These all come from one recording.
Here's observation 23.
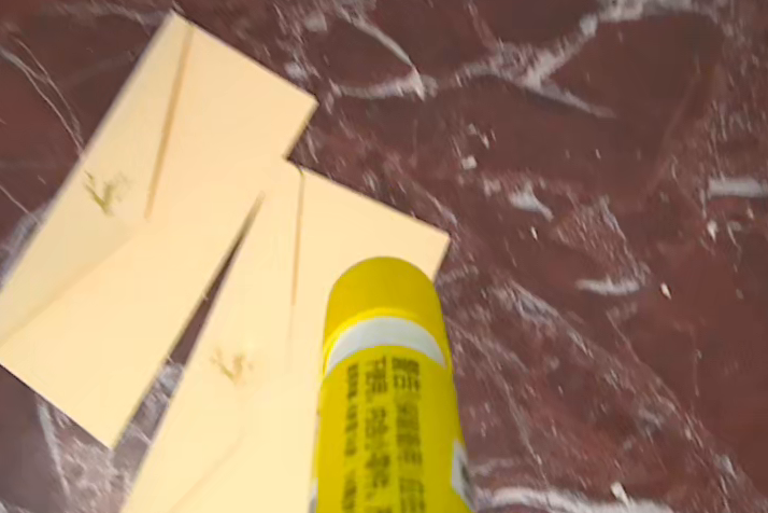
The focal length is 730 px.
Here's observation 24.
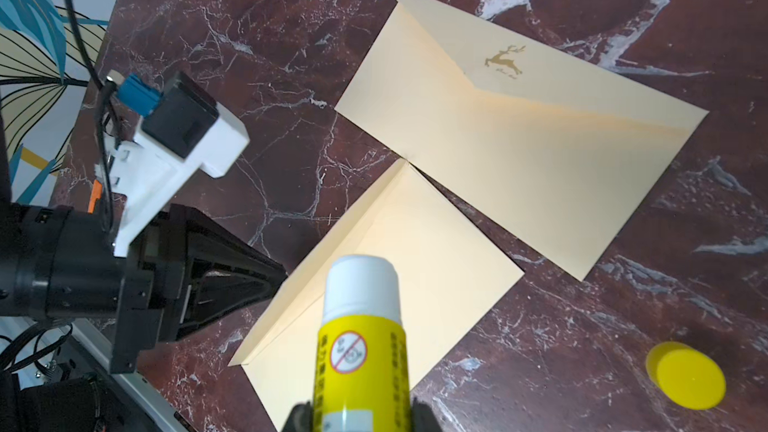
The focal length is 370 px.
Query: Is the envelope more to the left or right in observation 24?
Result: right
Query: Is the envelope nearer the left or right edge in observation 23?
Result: left
